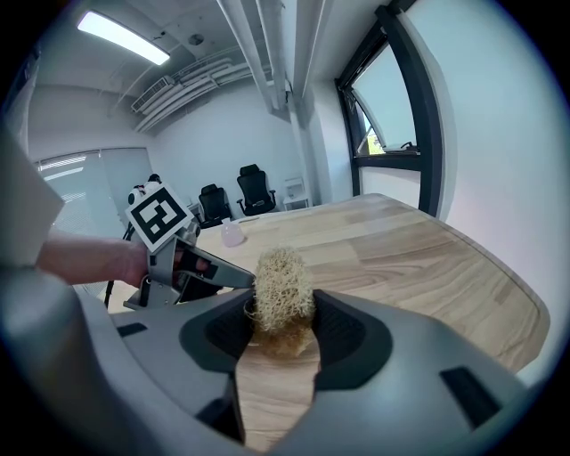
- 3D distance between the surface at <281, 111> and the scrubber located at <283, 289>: 279.0 centimetres.
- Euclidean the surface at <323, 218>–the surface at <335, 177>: 108.0 centimetres.
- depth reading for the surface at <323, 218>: 48.1 centimetres.
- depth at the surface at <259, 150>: 223.3 centimetres.
